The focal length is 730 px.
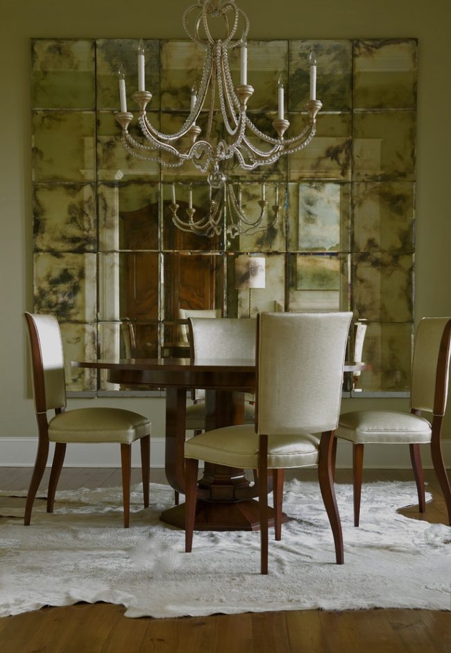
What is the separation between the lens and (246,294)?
505 centimetres

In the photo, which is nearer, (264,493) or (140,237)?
(264,493)

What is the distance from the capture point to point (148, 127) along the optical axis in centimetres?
328

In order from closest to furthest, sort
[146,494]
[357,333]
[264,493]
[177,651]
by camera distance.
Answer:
1. [177,651]
2. [264,493]
3. [146,494]
4. [357,333]

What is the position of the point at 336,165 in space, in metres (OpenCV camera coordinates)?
(0.77, -1.12, 5.07)

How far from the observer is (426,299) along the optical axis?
5102 millimetres

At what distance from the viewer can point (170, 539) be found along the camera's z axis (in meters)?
3.10

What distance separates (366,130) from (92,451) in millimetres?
2948

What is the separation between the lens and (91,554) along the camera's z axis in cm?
288

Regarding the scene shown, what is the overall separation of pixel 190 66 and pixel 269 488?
2937 mm

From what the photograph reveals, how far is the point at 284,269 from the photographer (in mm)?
5066

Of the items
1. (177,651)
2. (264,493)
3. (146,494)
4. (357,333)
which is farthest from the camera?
(357,333)

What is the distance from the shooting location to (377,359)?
5043mm

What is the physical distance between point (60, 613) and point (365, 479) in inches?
108

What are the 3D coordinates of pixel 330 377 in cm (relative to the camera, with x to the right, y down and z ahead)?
(40, 20, 277)

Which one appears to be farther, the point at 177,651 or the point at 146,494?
the point at 146,494

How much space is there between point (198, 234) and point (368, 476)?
6.53 feet

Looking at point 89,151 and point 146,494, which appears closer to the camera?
point 146,494

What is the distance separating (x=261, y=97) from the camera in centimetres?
505

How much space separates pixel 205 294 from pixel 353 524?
212 cm

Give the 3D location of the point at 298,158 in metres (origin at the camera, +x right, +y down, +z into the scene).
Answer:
(0.51, -1.17, 5.07)

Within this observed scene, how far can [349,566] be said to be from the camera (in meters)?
2.74

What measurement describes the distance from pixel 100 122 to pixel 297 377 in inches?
121
